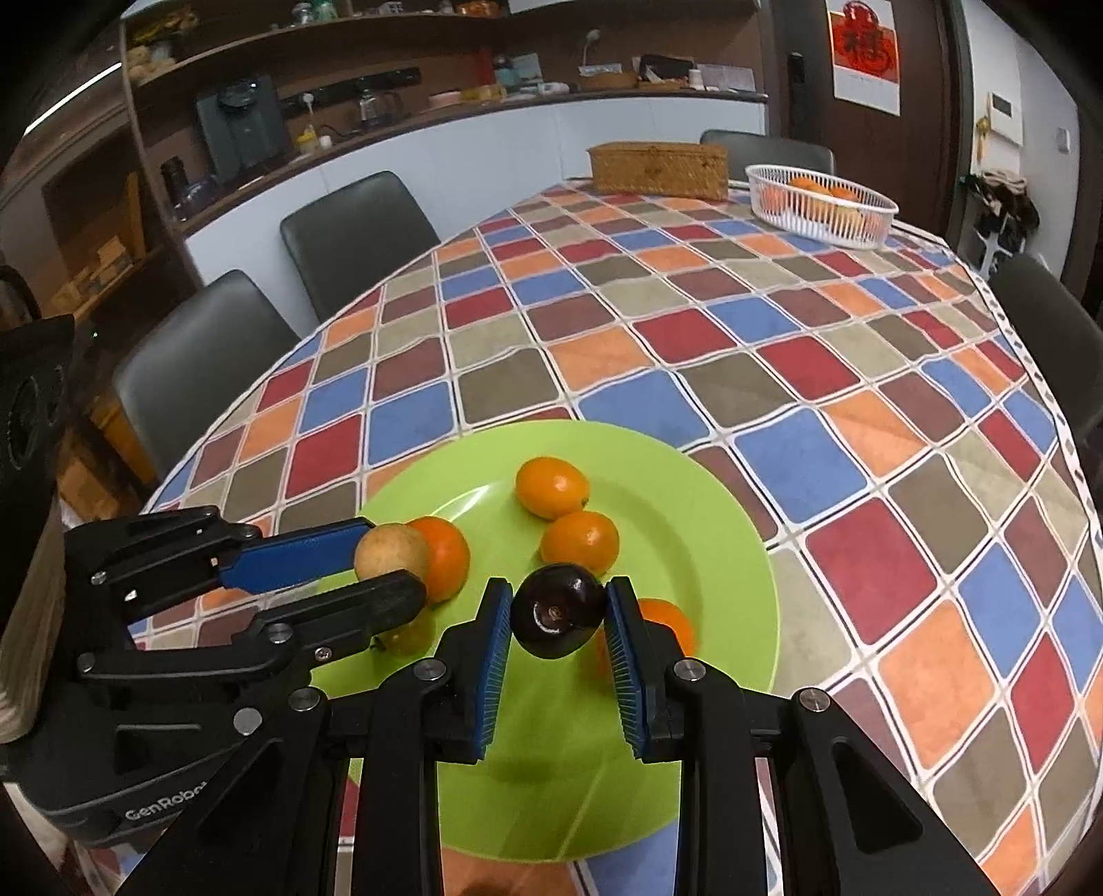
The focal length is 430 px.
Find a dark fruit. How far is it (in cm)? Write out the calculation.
Pixel: (557, 611)
Edge pixels: (526, 650), (586, 570)
Span in pixels = √((586 − 526)² + (650 − 570)²) = 100 px
Actual span ≈ 2.8 cm
Depth = focal length × actual span ÷ span in pixels = 430 × 2.8 ÷ 100 = 12.0 cm
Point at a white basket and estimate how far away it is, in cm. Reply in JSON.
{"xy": [840, 222], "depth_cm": 43.4}
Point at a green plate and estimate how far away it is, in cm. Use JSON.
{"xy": [557, 788], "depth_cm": 12.8}
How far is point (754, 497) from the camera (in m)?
0.212
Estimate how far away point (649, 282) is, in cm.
38.8
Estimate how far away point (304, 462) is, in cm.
29.0
